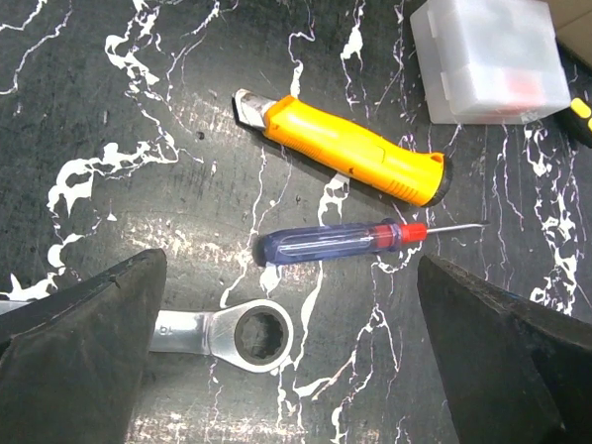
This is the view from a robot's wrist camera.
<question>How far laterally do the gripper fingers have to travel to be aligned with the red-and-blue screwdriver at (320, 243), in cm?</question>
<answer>right by 1.5 centimeters</answer>
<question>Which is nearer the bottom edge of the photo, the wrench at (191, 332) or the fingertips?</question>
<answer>the wrench at (191, 332)</answer>
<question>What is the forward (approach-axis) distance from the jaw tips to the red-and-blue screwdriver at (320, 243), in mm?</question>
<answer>52 millimeters</answer>
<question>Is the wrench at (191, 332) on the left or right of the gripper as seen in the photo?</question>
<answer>left</answer>
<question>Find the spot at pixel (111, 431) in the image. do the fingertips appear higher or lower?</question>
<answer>higher</answer>
